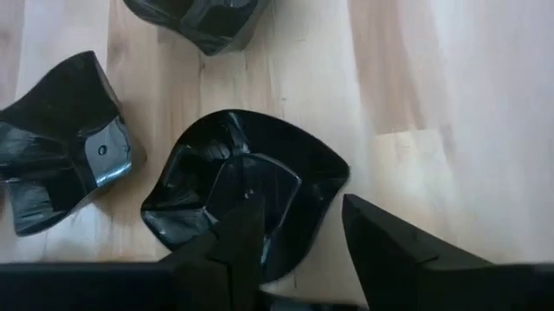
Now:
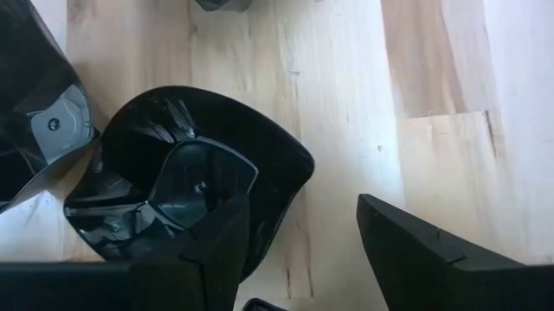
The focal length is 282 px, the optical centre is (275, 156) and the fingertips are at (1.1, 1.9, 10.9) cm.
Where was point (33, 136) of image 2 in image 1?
[86, 158]
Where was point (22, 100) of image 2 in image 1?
[82, 128]
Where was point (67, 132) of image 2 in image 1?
[112, 157]
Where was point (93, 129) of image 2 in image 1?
[132, 154]
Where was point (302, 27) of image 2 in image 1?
[288, 60]
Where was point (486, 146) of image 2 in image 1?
[442, 158]
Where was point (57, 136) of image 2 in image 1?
[104, 160]
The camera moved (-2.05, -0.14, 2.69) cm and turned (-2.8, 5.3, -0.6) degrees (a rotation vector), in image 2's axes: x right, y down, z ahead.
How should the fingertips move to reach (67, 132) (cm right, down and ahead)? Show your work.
Same point in image 1: (112, 157)
Lens distortion: small
With the camera's turn undone = (112, 157) rotated by (2.8, -5.3, 0.6) degrees = (75, 141)
Disparity in y = 141 - 132 = 9 px, too small to triangulate
Depth ≈ 11.6 cm
Right of the camera = (x - centre x) * depth / focal length = (67 - 275) * 11.6 / 282 = -8.6 cm
Down from the camera = (y - centre y) * depth / focal length = (132 - 156) * 11.6 / 282 = -1.0 cm
Offset = (right, down, depth) - fingertips = (-8.6, -1.0, 11.6) - (1.1, 1.9, 10.9) = (-9.7, -2.9, 0.7) cm
Between the fingers? no
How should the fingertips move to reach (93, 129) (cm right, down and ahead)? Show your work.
Same point in image 1: (132, 154)
Lens distortion: small
With the camera's turn undone = (132, 154) rotated by (2.8, -5.3, 0.6) degrees = (97, 138)
Disparity in y = 138 - 129 = 9 px, too small to triangulate
Depth ≈ 11.5 cm
Right of the camera = (x - centre x) * depth / focal length = (93 - 275) * 11.5 / 282 = -7.4 cm
Down from the camera = (y - centre y) * depth / focal length = (129 - 156) * 11.5 / 282 = -1.1 cm
Offset = (right, down, depth) - fingertips = (-7.4, -1.1, 11.5) - (1.1, 1.9, 10.9) = (-8.5, -3.0, 0.6) cm
Between the fingers? no
